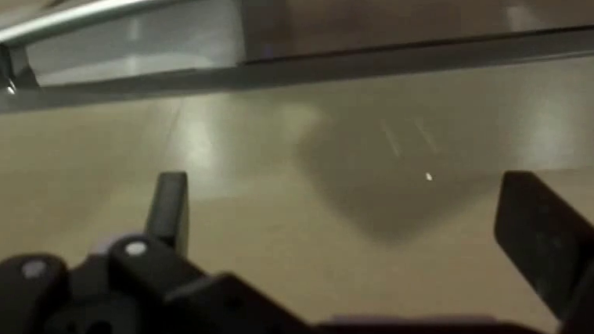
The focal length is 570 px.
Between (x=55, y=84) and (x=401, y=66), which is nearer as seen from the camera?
(x=401, y=66)

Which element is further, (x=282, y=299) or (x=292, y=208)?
(x=282, y=299)

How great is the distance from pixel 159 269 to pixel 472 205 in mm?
232

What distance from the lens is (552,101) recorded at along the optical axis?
0.284 meters

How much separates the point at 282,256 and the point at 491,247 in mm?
111

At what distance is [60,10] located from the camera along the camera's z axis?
0.352 m

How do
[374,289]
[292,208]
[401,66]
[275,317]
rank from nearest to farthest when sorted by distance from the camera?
[275,317] < [401,66] < [292,208] < [374,289]

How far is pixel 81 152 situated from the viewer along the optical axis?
0.282m

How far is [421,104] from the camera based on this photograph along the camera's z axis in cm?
28.1

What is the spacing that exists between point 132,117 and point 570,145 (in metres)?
0.215

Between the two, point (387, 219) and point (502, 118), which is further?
point (387, 219)

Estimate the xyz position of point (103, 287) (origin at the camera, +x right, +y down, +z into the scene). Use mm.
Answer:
(-38, 23, 110)

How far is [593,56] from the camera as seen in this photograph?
27.5cm

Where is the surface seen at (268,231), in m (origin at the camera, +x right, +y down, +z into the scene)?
(-0.016, 0.035, 0.309)

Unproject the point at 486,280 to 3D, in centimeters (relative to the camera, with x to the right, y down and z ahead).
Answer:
(10.3, 6.2, 33.1)

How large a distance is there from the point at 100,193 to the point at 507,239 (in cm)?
20.6

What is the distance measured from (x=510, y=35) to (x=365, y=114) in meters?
0.091

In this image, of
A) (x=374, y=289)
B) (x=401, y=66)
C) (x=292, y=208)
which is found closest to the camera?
(x=401, y=66)

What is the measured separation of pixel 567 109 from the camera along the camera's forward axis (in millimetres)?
286

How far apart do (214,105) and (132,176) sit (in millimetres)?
59

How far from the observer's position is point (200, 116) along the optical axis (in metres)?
0.277

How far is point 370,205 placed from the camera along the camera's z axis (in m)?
0.305

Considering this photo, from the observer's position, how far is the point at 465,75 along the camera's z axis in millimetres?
275
